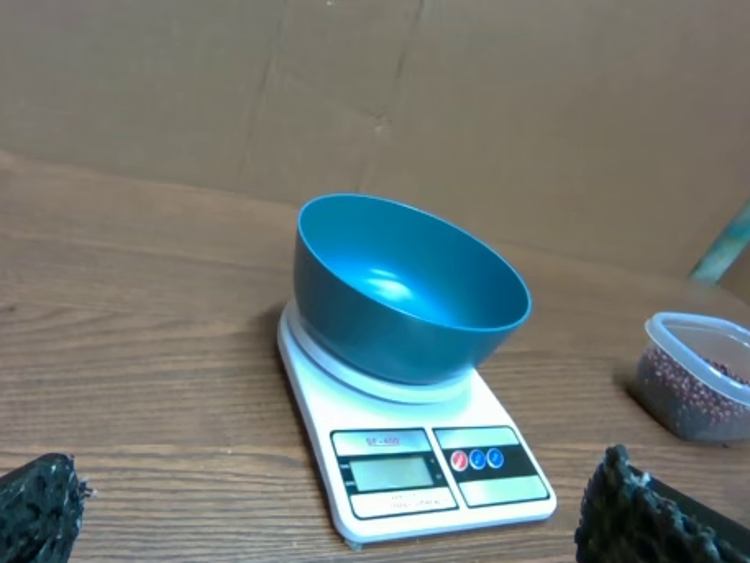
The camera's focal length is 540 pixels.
Question: Down or up in the picture: which way must the scale @ (429, 468) go to end up at the deep bright-blue round bowl @ (443, 294)?
(A) up (B) down
Answer: (A)

Question: Is the deep bright-blue round bowl @ (443, 294) wider than what fits between fingers that open to 19 cm?
(A) Yes (B) No
Answer: (B)

